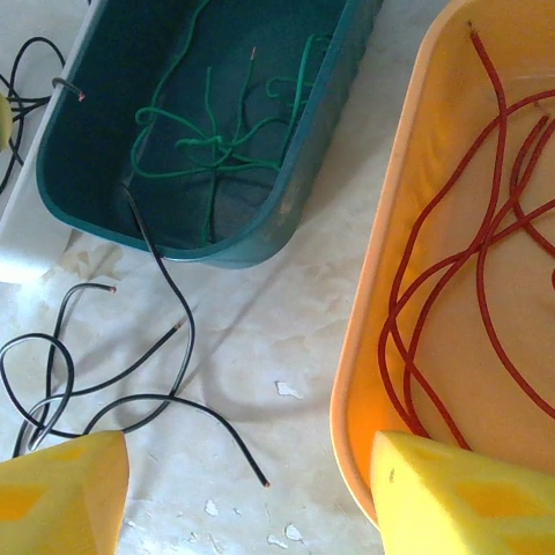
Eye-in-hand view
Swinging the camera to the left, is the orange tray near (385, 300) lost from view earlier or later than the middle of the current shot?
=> earlier
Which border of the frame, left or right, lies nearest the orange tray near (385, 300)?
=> right
